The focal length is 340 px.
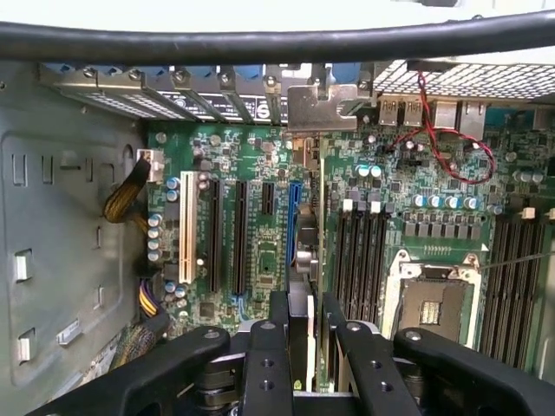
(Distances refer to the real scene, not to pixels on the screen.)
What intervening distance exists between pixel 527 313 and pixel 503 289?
0.098ft

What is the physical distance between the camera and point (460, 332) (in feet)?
0.91

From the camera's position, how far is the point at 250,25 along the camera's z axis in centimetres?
10.7

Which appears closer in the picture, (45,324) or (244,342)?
(244,342)

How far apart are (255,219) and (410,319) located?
0.15 m

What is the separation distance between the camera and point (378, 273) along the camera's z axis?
0.883 feet

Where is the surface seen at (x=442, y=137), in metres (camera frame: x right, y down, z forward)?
(0.126, -0.057, 0.258)

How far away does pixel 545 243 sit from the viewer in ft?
0.89

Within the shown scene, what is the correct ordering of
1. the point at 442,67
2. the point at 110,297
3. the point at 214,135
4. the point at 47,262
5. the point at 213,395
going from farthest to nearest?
the point at 214,135
the point at 110,297
the point at 47,262
the point at 442,67
the point at 213,395

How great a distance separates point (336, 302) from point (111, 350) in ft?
0.59

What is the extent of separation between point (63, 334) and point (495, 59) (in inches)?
9.14

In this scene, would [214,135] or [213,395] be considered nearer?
[213,395]

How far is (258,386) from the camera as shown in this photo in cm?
7.7

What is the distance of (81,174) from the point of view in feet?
0.63

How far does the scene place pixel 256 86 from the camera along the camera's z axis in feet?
0.51

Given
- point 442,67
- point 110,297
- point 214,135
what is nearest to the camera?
point 442,67

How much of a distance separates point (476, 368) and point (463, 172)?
0.699 feet

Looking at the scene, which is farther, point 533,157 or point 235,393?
point 533,157

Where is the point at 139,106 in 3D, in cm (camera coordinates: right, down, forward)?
(-8.0, -6.2, 19.7)

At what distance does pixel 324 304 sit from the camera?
0.453 ft

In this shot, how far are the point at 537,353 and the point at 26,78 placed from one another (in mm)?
388

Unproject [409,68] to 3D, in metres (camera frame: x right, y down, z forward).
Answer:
(0.051, -0.056, 0.131)

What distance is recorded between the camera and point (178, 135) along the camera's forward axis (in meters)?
0.26
